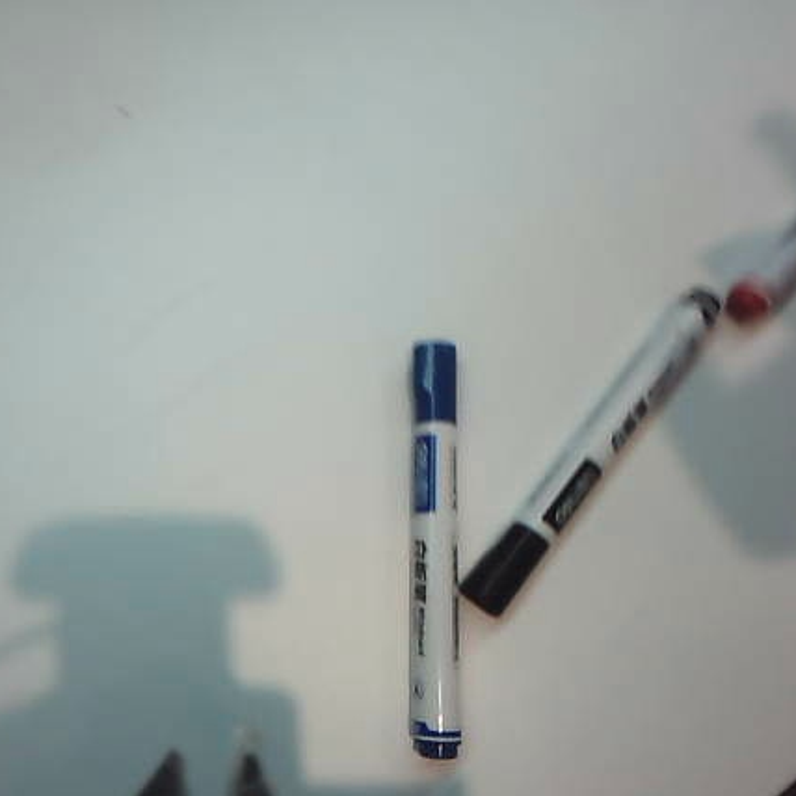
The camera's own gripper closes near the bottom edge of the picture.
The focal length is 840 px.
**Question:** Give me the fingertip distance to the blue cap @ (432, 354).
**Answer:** Approx. 23.0 centimeters.

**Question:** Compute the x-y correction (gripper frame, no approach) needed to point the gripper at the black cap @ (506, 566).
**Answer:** 8.0 centimeters right, 9.5 centimeters down.

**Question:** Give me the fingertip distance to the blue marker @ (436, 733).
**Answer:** Approx. 19.4 centimeters.

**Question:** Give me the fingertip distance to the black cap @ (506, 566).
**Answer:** Approx. 20.8 centimeters.

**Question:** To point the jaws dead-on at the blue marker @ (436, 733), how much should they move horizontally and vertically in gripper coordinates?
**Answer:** 5.4 centimeters right, 13.3 centimeters down.

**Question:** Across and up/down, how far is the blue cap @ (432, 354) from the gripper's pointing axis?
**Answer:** 5.8 centimeters right, 3.9 centimeters down.

